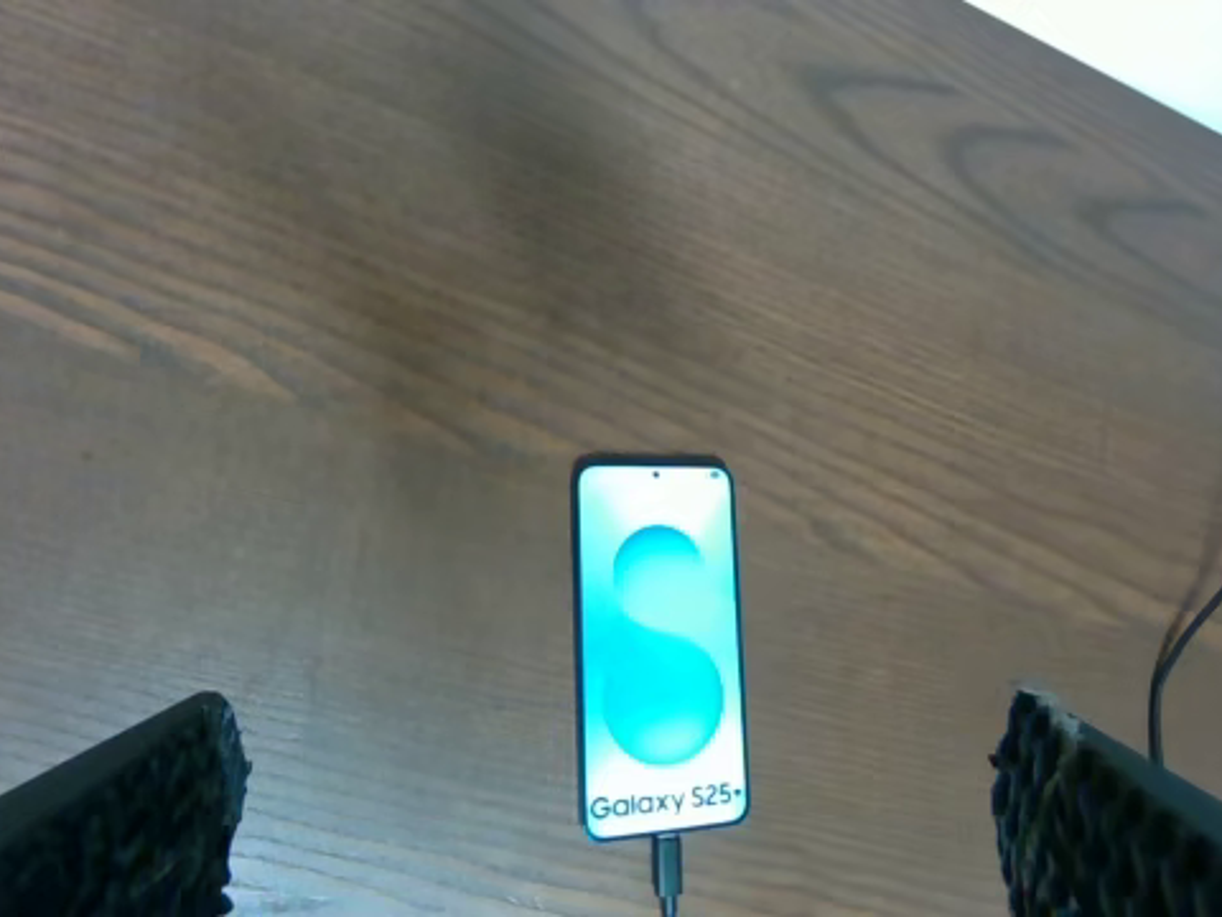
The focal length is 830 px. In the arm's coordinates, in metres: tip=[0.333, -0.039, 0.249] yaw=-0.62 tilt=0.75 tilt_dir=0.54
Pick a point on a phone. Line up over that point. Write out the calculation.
Phone: at (655, 500)
Where the gripper would land: (410, 672)
Gap right in the picture ≈ 0.101 m
Gap up in the picture ≈ 0.074 m
Picture right, in the arm's axes = (cos(yaw), sin(yaw)) = (cos(-0.62), sin(-0.62)) = (0.814, -0.581)
Picture up, in the arm's axes = (-sin(yaw), cos(yaw)) = (0.581, 0.814)
Move = gap right · picture right + gap up · picture up = 0.101 · (0.814, -0.581) + 0.074 · (0.581, 0.814) = (0.125, 0.002) m
New position = tip + move = (0.333, -0.039) + (0.125, 0.002) = (0.458, -0.037) m
Distance to move = √(0.125² + 0.002²) = 0.125 m
Lined up already (within 0.02 m)? 0.125 ≥ 0.02, so no
